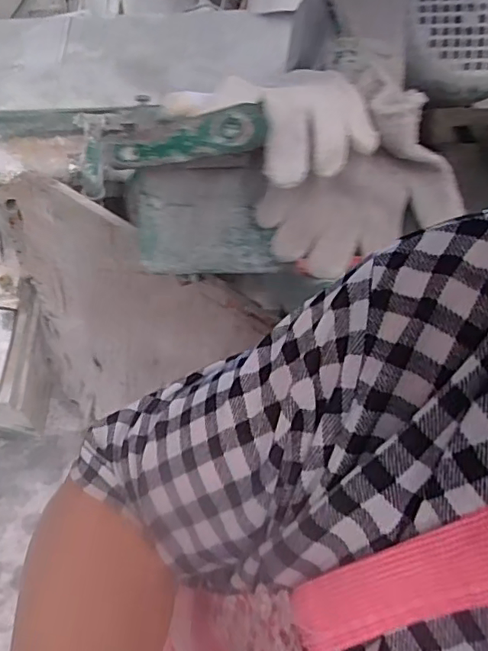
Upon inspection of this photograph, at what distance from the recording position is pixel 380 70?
38.3 cm

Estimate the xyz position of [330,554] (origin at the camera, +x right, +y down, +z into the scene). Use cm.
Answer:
(2.7, 7.7, 20.1)

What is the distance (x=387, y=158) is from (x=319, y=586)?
30.1 centimetres

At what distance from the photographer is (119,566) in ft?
0.769

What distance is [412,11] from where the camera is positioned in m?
0.441

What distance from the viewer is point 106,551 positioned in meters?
0.237

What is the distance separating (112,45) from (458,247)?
2.931 feet

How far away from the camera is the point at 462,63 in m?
0.460

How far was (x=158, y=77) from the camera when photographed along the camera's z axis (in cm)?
82.0

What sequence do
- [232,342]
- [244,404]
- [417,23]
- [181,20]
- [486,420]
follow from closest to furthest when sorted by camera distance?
[486,420] < [244,404] < [417,23] < [232,342] < [181,20]

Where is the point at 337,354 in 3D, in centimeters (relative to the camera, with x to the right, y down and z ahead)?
(3.2, 0.8, 20.2)

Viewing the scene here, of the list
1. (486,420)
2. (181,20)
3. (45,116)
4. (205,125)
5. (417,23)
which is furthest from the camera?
(181,20)

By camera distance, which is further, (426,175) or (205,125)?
(426,175)

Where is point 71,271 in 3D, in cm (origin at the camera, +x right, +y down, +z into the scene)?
(-31.4, -10.0, 87.9)

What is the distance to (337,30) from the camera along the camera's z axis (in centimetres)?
37.9

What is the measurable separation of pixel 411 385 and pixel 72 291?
0.835m

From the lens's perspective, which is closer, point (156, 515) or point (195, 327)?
point (156, 515)

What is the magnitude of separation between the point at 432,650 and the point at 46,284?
3.018ft

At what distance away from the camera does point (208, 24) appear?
93.5 cm

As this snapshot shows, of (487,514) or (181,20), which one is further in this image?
(181,20)

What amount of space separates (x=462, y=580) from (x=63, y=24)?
1.080m

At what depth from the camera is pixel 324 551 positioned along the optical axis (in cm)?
20.1
